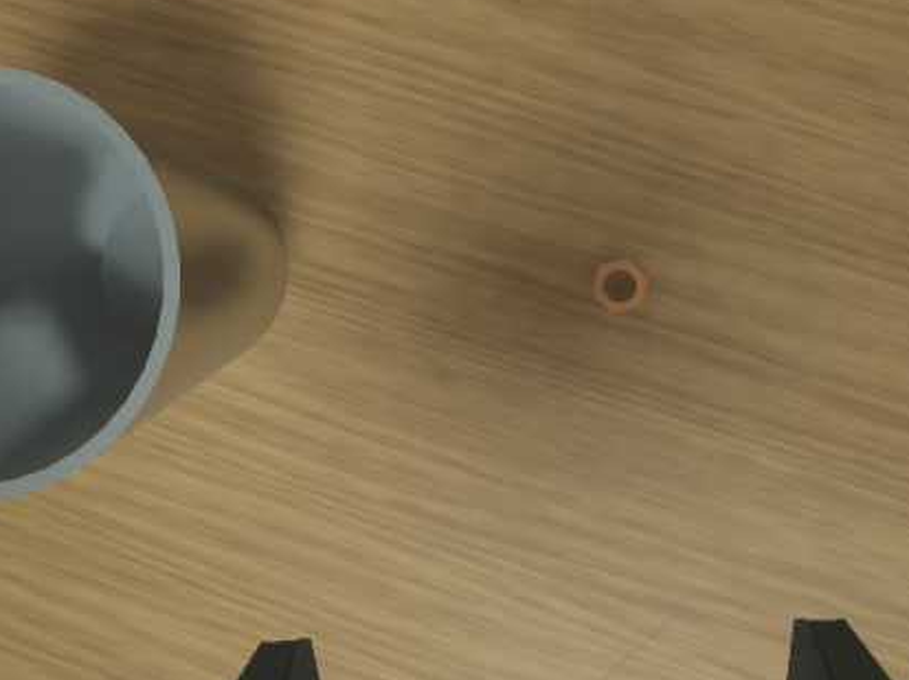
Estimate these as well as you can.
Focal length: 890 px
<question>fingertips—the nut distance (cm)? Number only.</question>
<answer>11.3</answer>
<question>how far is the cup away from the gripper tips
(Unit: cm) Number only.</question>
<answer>16.3</answer>
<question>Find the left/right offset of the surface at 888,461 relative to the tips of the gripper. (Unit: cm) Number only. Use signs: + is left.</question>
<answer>-9.0</answer>
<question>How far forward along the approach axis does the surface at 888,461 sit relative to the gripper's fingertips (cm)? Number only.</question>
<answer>9.2</answer>
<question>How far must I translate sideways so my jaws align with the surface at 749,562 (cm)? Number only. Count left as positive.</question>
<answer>-5.5</answer>
